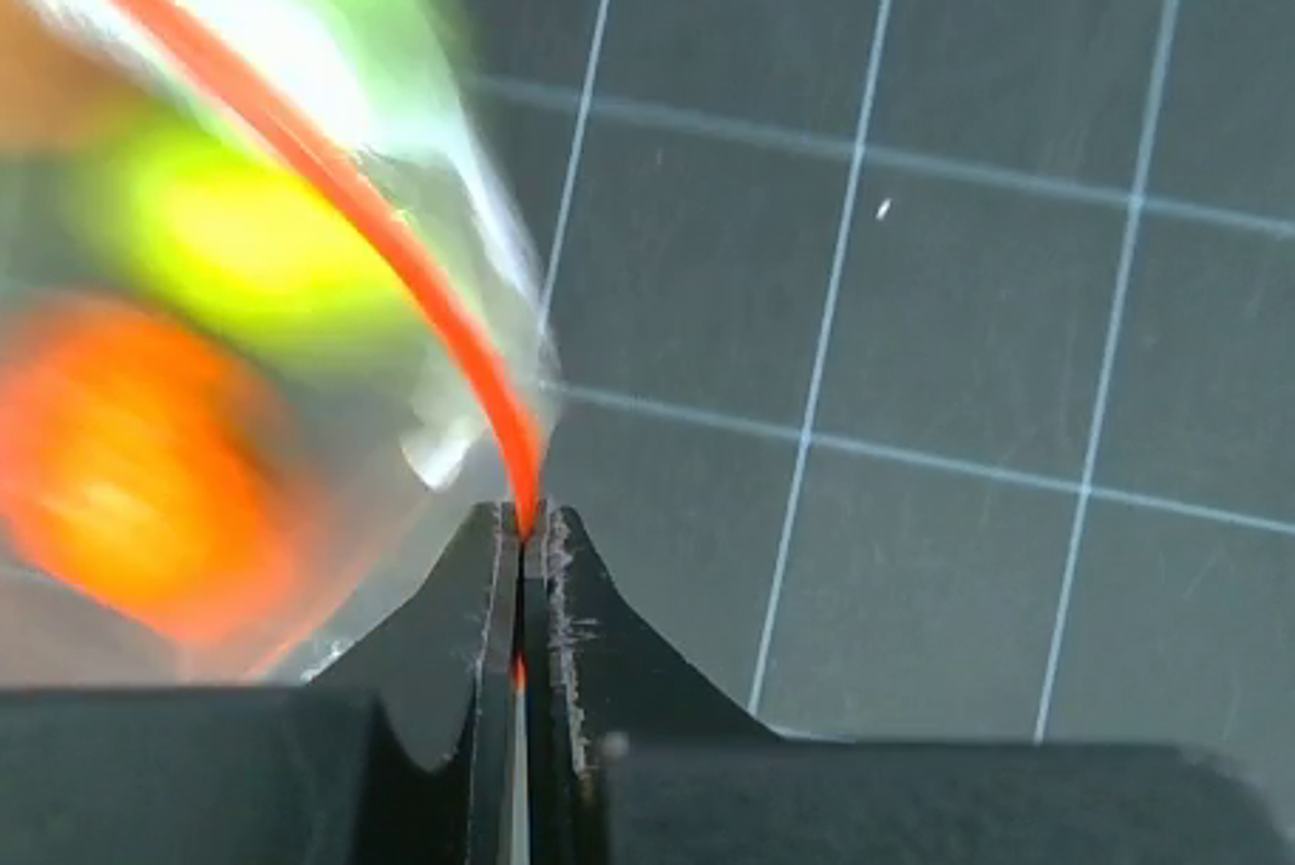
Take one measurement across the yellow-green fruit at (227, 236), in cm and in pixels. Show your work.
Actual size ~ 13.6 cm
Edge pixels: (94, 159), (396, 335)
Size in pixels = sqrt((396 - 94)**2 + (335 - 159)**2) = 350 px
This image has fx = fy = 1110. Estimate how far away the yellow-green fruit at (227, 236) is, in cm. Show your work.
Depth = focal length * actual size / size in pixels = 1110 * 13.6 / 350 = 43.1 cm
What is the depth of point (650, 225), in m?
0.419
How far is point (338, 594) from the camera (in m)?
0.426
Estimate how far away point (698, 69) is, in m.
0.420
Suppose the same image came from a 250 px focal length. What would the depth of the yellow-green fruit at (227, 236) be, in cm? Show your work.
Depth = focal length * actual size / size in pixels = 250 * 13.6 / 350 = 9.7 cm
